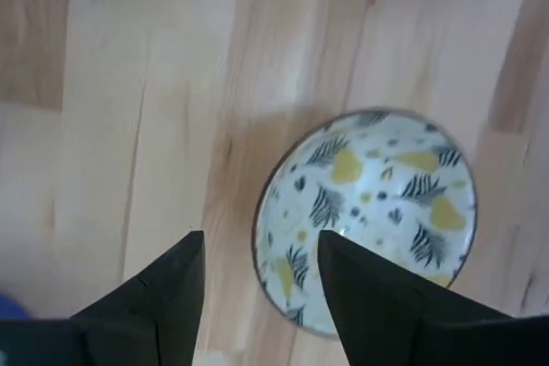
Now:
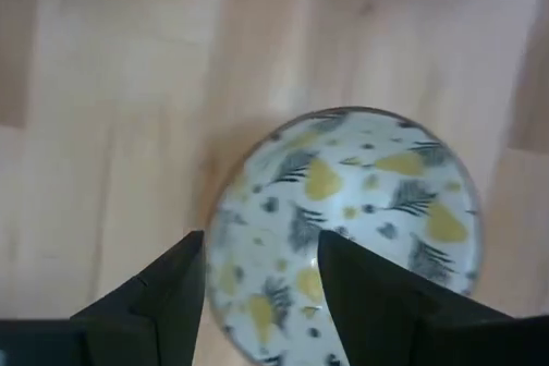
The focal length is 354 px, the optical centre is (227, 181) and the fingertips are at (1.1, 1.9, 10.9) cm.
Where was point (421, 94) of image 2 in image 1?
[416, 80]
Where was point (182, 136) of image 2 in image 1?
[202, 121]
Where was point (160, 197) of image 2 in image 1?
[183, 176]
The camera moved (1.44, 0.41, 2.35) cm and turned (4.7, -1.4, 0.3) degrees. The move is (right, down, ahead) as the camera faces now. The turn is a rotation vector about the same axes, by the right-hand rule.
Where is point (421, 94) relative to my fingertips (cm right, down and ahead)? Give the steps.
In image 1: (416, 80)
Lens distortion: small
Corrected for the turn = (416, 80) rotated by (-4.7, 1.4, -0.3) degrees = (423, 109)
Parallax in y = 109 − 94 = 15 px
Pixels from centre = 109 − 181 = -72 px
Depth = (focal length × move down − pixels from centre × move ahead) ÷ parallax = (354 × 0.41 − (-72) × 2.35) ÷ 15 = (145.14 − (-169.2)) ÷ 15 = 314.34 ÷ 15 = 21.0 cm
Right of the camera = (x − centre x) × depth ÷ focal length = (421 − 227) × 21.0 ÷ 354 = 11.5 cm
Down from the camera = (y − centre y) × depth ÷ focal length = (94 − 181) × 21.0 ÷ 354 = -5.2 cm
From the fingertips = (right, down, depth) − fingertips = (11.5, -5.2, 21.0) − (1.1, 1.9, 10.9) = (10.4, -7.1, 10.1) cm
Would the fingertips close on that exact spot? no
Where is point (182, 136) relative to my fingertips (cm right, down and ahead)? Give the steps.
In image 1: (202, 121)
Lens distortion: small
Corrected for the turn = (202, 121) rotated by (-4.7, 1.4, -0.3) degrees = (211, 151)
Parallax in x = 211 − 182 = 29 px
Pixels from centre = 211 − 227 = -16 px
Depth = (focal length × move right − pixels from centre × move ahead) ÷ parallax = (354 × 1.44 − (-16) × 2.35) ÷ 29 = (509.76 − (-37.6)) ÷ 29 = 547.36 ÷ 29 = 18.9 cm
Right of the camera = (x − centre x) × depth ÷ focal length = (182 − 227) × 18.9 ÷ 354 = -2.4 cm
Down from the camera = (y − centre y) × depth ÷ focal length = (136 − 181) × 18.9 ÷ 354 = -2.4 cm
From the fingertips = (right, down, depth) − fingertips = (-2.4, -2.4, 18.9) − (1.1, 1.9, 10.9) = (-3.5, -4.3, 8.0) cm
Would the fingertips close on that exact spot? no
